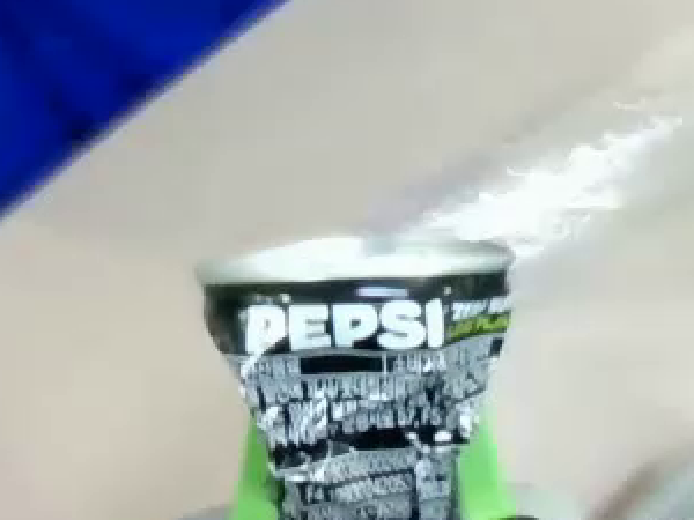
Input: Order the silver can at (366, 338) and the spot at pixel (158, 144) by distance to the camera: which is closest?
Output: The nearer one is the silver can at (366, 338).
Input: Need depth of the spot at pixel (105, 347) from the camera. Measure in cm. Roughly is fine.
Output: 38 cm.
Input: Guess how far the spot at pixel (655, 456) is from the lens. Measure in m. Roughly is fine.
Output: I'd estimate 0.37 m.
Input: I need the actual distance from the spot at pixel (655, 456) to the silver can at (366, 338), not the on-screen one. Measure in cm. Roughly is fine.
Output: Looks like 31 cm.
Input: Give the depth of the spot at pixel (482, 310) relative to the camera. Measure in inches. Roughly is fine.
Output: Around 5 in.
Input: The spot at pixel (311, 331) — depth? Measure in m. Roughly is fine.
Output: It's about 0.12 m away.
